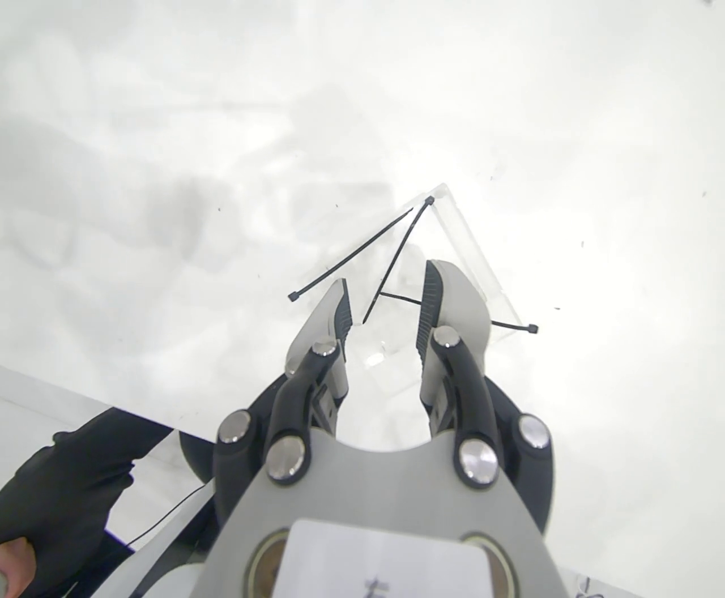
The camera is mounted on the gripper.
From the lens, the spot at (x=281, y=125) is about 15.8 centimetres away.
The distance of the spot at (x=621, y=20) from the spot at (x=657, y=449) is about 31.8 centimetres.
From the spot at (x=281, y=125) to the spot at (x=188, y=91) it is 5.9 centimetres.
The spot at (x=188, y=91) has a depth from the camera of 15.5 centimetres.
